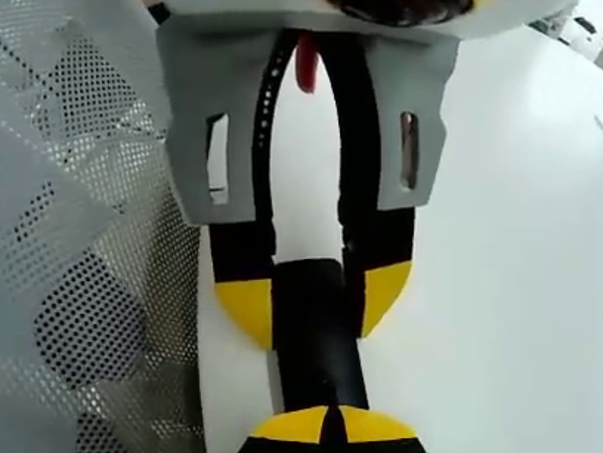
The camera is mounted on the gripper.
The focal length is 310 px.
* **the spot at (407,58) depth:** 8cm
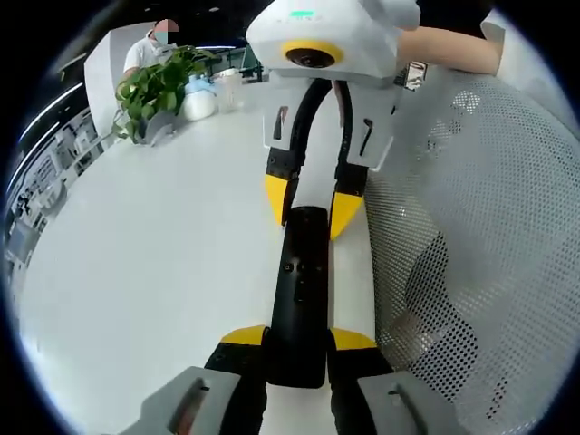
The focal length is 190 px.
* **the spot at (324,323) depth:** 12cm
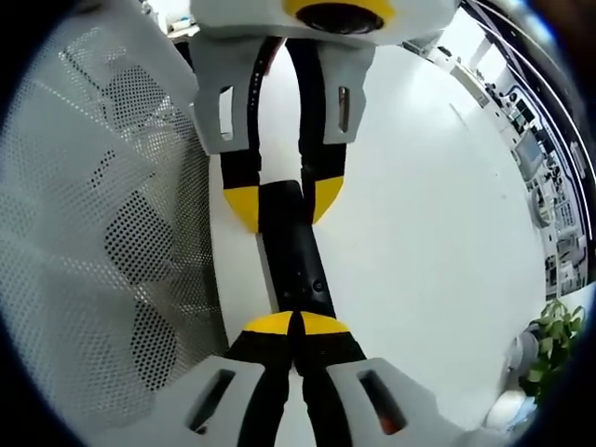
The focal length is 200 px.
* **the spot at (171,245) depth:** 14cm
